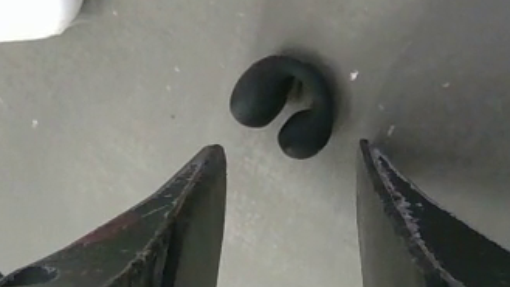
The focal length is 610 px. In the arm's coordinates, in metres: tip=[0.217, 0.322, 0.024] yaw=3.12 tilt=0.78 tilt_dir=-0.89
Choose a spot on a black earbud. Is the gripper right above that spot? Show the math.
Black earbud: at (261, 93)
Where the gripper would land: (299, 152)
Offset right in the picture: about -0.012 m
Offset up in the picture: about 0.014 m
Picture right, in the arm's axes = (cos(yaw), sin(yaw)) = (cos(3.12), sin(3.12)) = (-1.000, 0.022)
Picture up, in the arm's axes = (-sin(yaw), cos(yaw)) = (-0.022, -1.000)
Move = offset right * picture right + offset up * picture up = -0.012 * (-1.000, 0.022) + 0.014 * (-0.022, -1.000) = (0.012, -0.014) m
New position = tip + move = (0.217, 0.322) + (0.012, -0.014) = (0.229, 0.308) m
Length of the move = sqrt(0.012^2 + (-0.014)^2) = 0.018 m
Lined up (within 0.02 m)? 0.018 < 0.02, so yes
